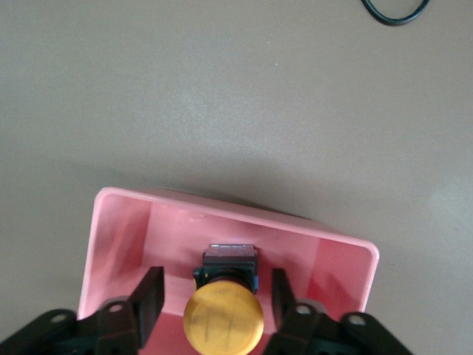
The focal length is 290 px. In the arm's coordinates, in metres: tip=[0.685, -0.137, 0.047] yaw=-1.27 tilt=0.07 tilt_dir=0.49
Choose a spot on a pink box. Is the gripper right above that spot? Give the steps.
Pink box: pixel (222, 208)
Spot straight below the gripper: (219, 282)
Offset right in the image ≈ 0.003 m
Offset up in the image ≈ 0.044 m
Image right, in the arm's axes = (cos(yaw), sin(yaw)) = (cos(-1.27), sin(-1.27)) = (0.296, -0.955)
Image up, in the arm's axes = (-sin(yaw), cos(yaw)) = (0.955, 0.296)
Move = offset right × image right + offset up × image up = 0.003 × (0.296, -0.955) + 0.044 × (0.955, 0.296) = (0.043, 0.010) m
New position = tip + move = (0.685, -0.137) + (0.043, 0.010) = (0.728, -0.127) m
Distance to move = √(0.043² + 0.010²) = 0.044 m
Lined up (within 0.02 m)? 0.044 ≥ 0.02, so no
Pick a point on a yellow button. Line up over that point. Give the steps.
Yellow button: pixel (224, 319)
Spot straight below the gripper: (219, 282)
Offset right in the image ≈ 0.004 m
Offset up in the image ≈ -0.004 m
Image right, in the arm's axes = (cos(yaw), sin(yaw)) = (cos(-1.27), sin(-1.27)) = (0.296, -0.955)
Image up, in the arm's axes = (-sin(yaw), cos(yaw)) = (0.955, 0.296)
Move = offset right × image right + offset up × image up = 0.004 × (0.296, -0.955) + (-0.004) × (0.955, 0.296) = (-0.003, -0.005) m
New position = tip + move = (0.685, -0.137) + (-0.003, -0.005) = (0.682, -0.142) m
Distance to move = √((-0.003)² + (-0.005)²) = 0.006 m
Lined up to begin with (within 0.02 m)? 0.006 < 0.02, so yes
